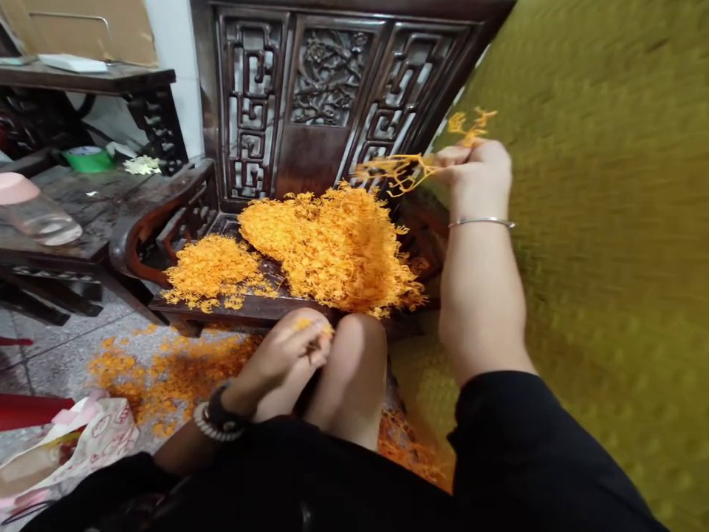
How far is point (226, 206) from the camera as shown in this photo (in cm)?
71.5

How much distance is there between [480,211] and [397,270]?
23.2cm

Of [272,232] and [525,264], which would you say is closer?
[525,264]

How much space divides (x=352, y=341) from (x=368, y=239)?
0.294 m

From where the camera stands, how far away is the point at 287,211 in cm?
61.9

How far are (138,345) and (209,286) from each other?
48.6 centimetres

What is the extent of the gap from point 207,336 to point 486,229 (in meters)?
0.822

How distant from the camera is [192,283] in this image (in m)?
0.432

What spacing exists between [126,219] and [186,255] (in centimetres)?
18.6

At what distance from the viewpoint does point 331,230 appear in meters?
0.575

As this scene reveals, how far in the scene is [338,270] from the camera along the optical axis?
1.725 feet

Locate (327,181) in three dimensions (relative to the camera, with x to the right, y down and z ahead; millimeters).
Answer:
(-78, -334, 707)

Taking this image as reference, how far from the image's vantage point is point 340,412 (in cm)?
39.7

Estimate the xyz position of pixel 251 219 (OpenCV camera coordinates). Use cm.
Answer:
(-26.6, -16.5, 57.3)

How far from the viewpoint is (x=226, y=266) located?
508 mm

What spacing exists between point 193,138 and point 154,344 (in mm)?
874

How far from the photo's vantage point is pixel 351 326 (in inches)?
17.72

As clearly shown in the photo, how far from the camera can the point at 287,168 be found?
0.651 meters

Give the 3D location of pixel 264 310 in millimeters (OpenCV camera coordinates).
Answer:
(-198, 136, 501)
